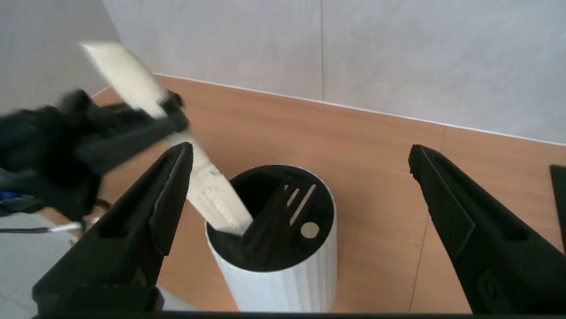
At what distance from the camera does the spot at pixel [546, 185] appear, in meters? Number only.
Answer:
0.553
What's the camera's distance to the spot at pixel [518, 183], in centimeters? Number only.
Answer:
56.4
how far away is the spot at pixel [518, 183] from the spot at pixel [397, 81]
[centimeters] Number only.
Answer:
33.1
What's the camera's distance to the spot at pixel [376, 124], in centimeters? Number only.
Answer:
75.3
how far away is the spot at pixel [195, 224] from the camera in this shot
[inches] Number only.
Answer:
22.8
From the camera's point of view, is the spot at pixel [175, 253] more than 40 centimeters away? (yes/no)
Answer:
Yes.
